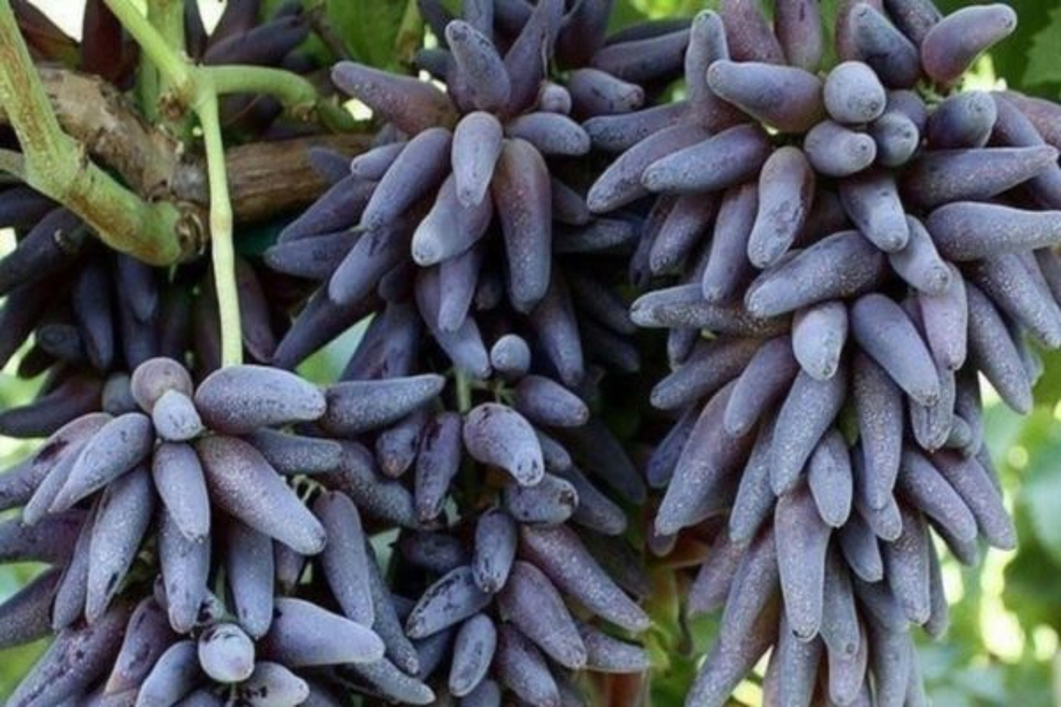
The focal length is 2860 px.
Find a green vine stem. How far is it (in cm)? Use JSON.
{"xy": [221, 230], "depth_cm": 67.9}
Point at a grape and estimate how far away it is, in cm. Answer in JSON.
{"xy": [117, 538], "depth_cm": 61.4}
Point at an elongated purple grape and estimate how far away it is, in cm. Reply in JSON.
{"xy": [524, 221], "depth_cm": 66.7}
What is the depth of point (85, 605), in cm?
62.3
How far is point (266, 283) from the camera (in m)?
0.74
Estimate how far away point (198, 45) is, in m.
0.75
